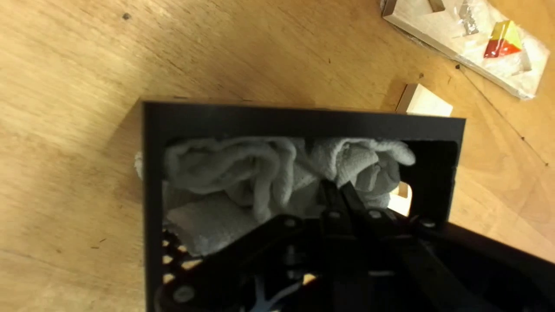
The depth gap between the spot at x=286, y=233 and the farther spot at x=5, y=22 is 63 millimeters.
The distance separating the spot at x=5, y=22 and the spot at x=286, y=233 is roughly 195 millimeters.
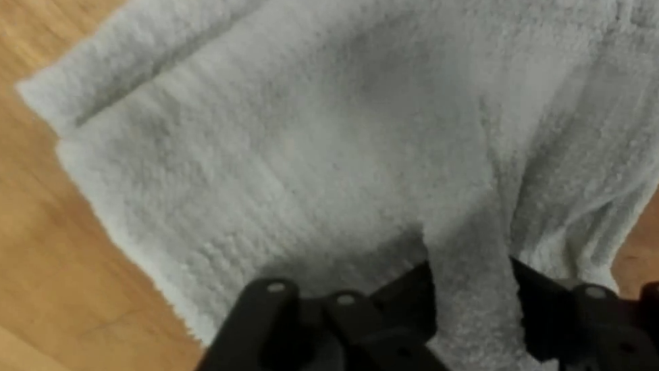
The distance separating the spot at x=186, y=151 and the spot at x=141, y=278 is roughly 47 millimeters.
